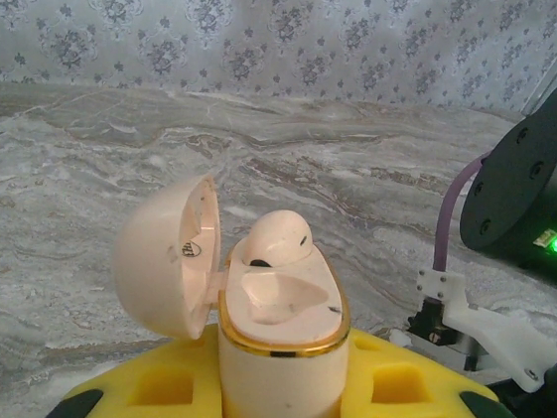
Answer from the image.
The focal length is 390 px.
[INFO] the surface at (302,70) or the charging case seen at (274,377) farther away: surface at (302,70)
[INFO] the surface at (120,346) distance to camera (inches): 10.0
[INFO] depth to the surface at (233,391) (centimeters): 6.0
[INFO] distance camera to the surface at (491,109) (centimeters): 77.6
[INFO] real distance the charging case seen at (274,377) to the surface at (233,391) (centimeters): 0.9
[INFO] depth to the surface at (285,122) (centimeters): 53.8
